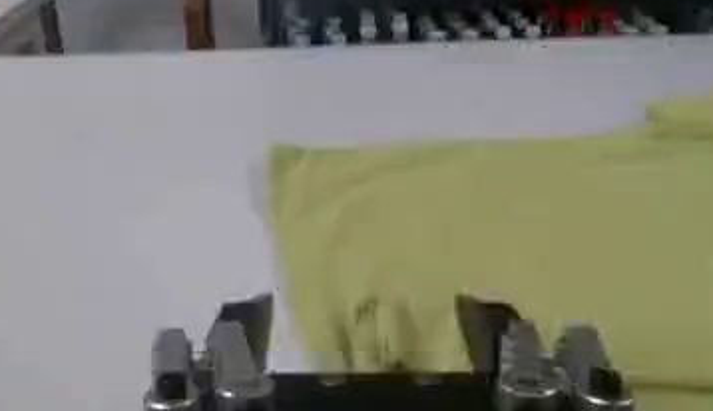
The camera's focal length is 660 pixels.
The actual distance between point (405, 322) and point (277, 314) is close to 6 cm.
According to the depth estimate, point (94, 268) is 33 cm from the camera.
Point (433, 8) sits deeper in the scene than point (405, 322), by 128 cm.
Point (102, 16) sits 185 cm from the camera.
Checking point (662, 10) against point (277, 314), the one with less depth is point (277, 314).
